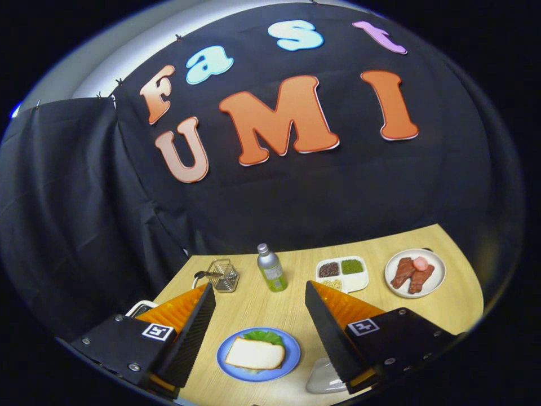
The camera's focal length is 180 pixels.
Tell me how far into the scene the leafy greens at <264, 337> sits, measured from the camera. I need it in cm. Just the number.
33.0
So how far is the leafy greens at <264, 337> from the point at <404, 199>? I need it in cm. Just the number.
64.7
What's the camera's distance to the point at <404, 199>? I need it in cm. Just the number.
52.5
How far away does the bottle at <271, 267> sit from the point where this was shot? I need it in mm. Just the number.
480
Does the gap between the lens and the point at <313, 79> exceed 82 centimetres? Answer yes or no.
no
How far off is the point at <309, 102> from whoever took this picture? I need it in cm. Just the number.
47.4
